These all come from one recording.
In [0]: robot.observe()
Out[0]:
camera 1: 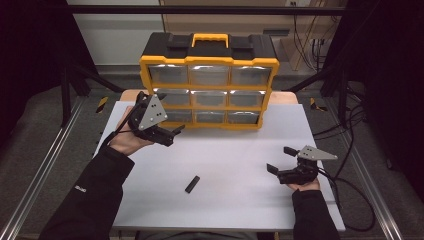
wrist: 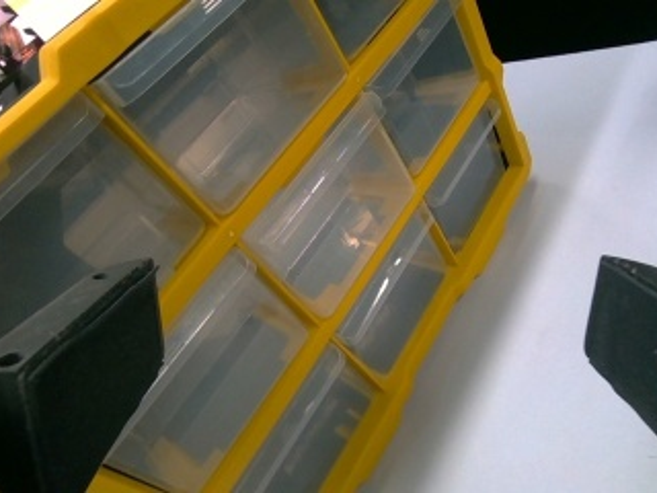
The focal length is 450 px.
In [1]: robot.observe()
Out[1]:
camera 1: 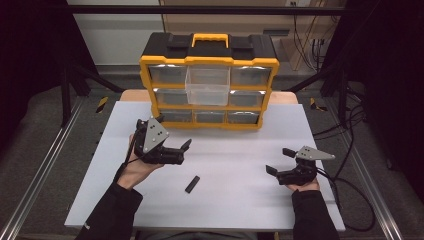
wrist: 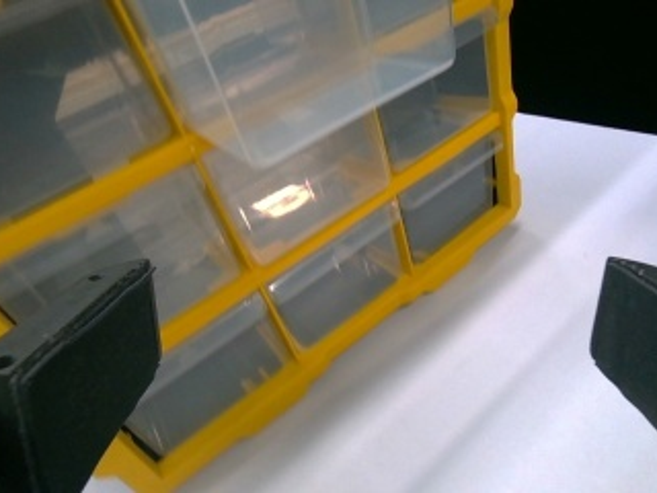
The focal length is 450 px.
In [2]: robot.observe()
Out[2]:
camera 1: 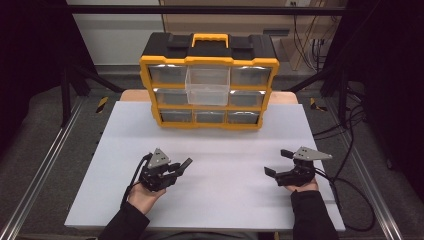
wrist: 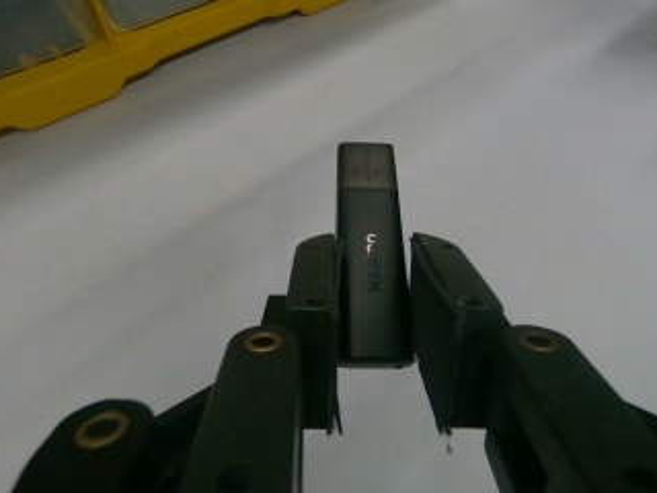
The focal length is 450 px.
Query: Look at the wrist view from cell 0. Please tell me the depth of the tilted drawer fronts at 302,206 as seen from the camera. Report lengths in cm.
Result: 24.4 cm
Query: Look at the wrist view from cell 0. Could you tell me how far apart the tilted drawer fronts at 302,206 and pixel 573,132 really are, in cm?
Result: 33.4 cm
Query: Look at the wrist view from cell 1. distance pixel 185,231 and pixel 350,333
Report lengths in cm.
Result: 16.2 cm
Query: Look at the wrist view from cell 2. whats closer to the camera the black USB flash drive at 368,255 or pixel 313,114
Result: The black USB flash drive at 368,255
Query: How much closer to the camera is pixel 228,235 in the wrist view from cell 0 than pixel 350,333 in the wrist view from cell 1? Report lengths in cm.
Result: 13.3 cm
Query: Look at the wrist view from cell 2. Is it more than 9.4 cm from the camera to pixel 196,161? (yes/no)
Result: Yes
